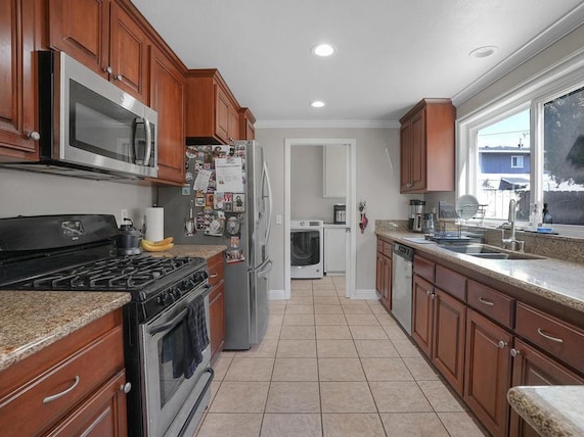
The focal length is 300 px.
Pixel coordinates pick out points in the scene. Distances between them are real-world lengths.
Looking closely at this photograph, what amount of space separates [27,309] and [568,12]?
2885 millimetres

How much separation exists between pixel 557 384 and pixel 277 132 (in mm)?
3562

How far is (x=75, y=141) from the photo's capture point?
126cm

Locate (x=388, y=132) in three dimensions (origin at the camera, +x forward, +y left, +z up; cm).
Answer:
(387, -126, 113)

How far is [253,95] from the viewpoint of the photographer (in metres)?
3.06

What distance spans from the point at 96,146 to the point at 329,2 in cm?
141

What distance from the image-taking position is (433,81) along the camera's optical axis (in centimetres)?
263

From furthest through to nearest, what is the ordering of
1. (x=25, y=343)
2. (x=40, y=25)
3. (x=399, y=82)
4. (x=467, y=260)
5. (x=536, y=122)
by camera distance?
(x=399, y=82) > (x=536, y=122) > (x=467, y=260) > (x=40, y=25) > (x=25, y=343)

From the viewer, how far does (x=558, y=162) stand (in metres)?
1.94

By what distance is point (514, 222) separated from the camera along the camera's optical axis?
6.54 feet

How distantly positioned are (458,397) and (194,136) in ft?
8.83

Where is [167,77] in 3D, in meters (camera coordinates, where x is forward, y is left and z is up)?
(2.21, 0.89, 1.02)

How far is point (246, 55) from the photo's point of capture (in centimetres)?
226

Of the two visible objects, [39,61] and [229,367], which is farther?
[229,367]

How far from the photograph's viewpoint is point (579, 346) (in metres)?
0.98

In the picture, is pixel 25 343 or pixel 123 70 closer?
pixel 25 343

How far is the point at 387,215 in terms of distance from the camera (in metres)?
3.90

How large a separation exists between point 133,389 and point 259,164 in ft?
6.12

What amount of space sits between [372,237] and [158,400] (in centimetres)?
316

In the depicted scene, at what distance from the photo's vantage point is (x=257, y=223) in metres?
2.55

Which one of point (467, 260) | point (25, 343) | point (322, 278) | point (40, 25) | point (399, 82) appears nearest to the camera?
point (25, 343)

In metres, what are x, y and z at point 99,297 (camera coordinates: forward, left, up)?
(1.10, 0.68, -0.28)
